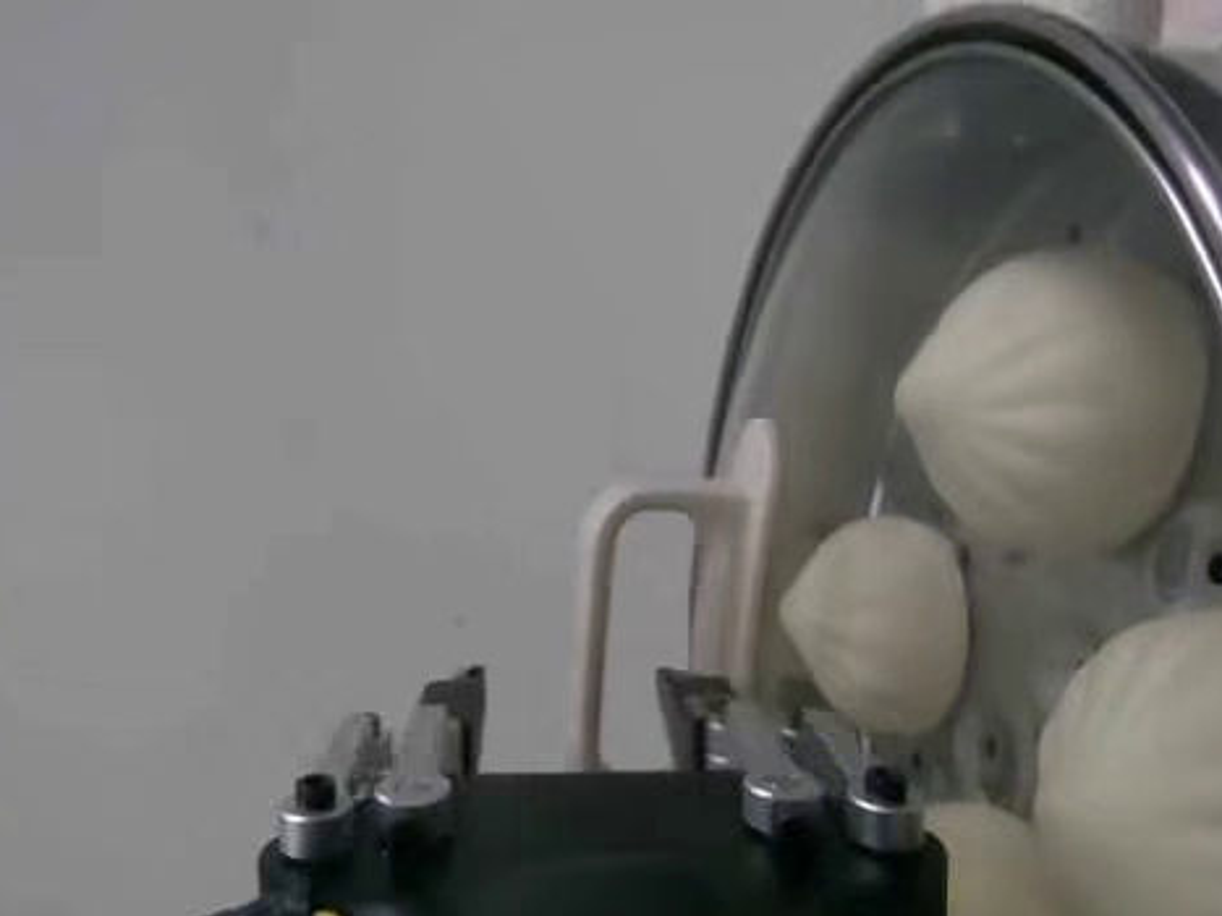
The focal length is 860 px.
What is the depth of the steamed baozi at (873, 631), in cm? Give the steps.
Real span ~ 7.2 cm
Edge pixels: (873, 519), (873, 731)
Apparent span = 731 - 519 = 212 px
Depth = focal length * real span / apparent span = 860 * 7.2 / 212 = 29.2 cm
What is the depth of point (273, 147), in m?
0.503
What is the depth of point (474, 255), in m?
0.514
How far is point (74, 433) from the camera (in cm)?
51.0
